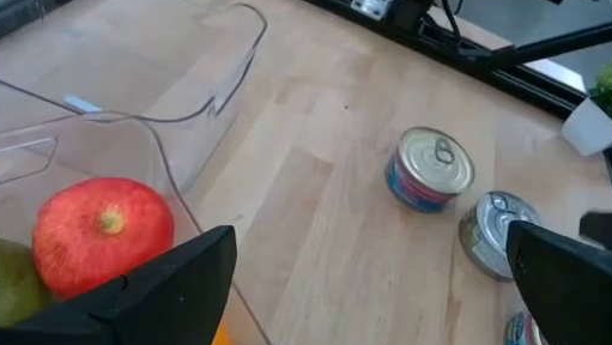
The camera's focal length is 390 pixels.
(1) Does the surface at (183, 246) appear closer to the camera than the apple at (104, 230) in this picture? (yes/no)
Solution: yes
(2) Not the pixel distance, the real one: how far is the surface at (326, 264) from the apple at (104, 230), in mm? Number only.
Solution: 177
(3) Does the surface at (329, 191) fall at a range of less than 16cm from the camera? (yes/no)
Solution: no
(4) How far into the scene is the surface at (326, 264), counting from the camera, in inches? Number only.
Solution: 13.1
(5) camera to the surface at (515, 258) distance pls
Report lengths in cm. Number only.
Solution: 9.8
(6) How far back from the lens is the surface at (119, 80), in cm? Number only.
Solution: 39.9
